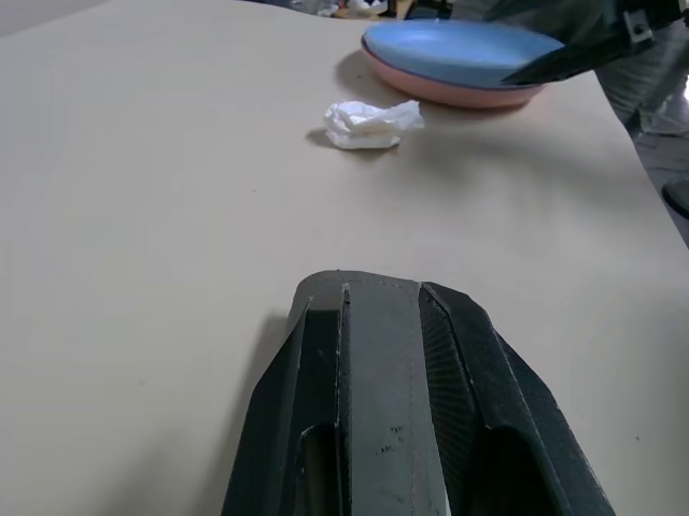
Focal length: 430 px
* **camera proximity point (459, 298) vs the pink plate seen at (453, 96):** point (459, 298)
* **camera proximity point (382, 67) vs point (345, 246):** point (345, 246)
* **camera proximity point (512, 109) vs point (360, 176):** point (360, 176)
* **camera proximity point (475, 360) vs point (345, 187):** point (475, 360)
* **d(point (360, 176), the pink plate seen at (453, 96)):** 0.137 metres
